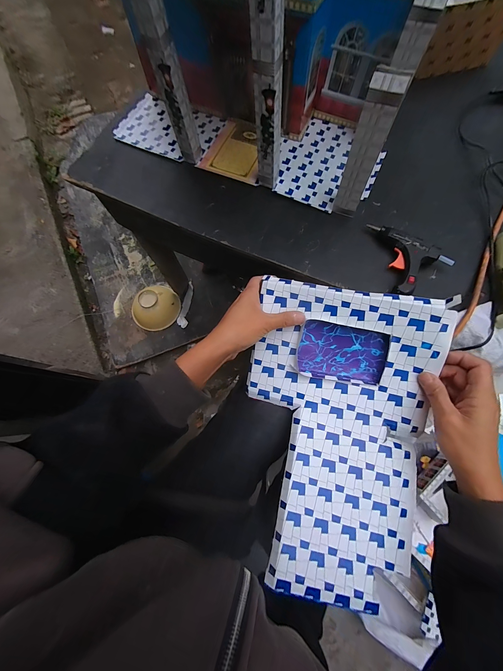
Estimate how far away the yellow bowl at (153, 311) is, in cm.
97.0
